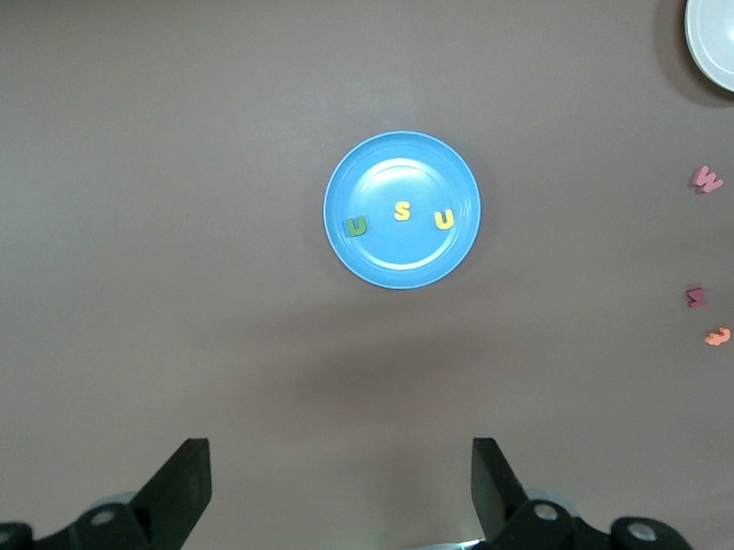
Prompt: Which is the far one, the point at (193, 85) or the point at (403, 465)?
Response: The point at (403, 465)

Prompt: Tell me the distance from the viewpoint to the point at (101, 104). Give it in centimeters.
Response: Around 56 centimetres

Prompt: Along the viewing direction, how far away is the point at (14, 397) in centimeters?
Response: Around 63 centimetres

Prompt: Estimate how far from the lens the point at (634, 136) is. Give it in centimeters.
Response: Around 57 centimetres

